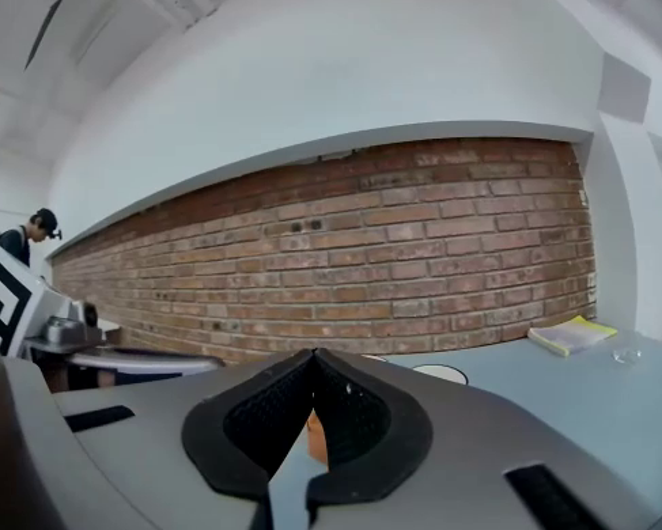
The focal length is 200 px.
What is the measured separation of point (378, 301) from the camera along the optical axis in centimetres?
63.7

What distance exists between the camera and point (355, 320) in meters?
0.652

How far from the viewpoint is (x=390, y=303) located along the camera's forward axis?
630mm

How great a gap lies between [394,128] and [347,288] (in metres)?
0.496

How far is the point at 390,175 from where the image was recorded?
0.621 meters

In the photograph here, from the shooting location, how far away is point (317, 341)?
0.677 m

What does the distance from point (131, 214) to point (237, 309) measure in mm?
859

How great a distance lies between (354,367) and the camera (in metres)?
0.093

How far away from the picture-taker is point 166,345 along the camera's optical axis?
0.836 metres

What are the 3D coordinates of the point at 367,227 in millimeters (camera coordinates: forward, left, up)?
(640, -116, 117)

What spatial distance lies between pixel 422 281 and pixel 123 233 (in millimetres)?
1612

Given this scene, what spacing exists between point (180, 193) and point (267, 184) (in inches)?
16.44

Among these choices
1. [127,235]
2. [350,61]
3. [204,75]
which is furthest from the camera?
[127,235]

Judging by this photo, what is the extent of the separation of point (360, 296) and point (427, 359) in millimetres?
278

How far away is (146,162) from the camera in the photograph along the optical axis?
2.227ft

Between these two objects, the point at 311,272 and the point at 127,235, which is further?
the point at 127,235

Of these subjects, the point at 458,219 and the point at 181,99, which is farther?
the point at 181,99

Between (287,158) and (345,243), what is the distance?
34.1cm

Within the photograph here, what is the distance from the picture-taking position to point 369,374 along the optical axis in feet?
0.279

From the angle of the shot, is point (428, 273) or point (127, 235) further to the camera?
point (127, 235)

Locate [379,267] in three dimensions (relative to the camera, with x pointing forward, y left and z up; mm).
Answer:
(635, -152, -7)

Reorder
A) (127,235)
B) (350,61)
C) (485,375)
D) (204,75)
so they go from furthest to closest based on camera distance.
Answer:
(127,235), (204,75), (350,61), (485,375)

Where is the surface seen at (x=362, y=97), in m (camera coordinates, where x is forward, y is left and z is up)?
(0.495, -0.100, 0.487)
